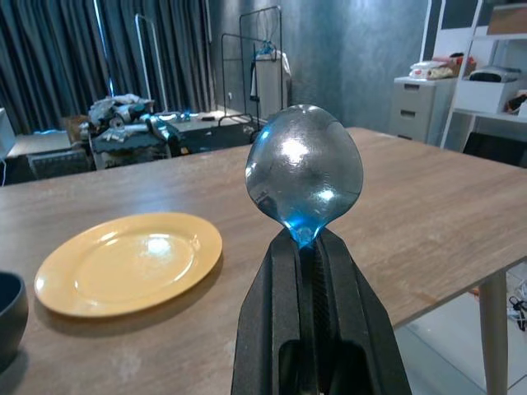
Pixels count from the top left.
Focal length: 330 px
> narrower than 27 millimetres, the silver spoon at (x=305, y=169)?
No.
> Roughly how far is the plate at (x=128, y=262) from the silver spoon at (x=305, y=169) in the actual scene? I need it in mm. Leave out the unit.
362
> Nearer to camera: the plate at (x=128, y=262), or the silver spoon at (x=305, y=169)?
silver spoon
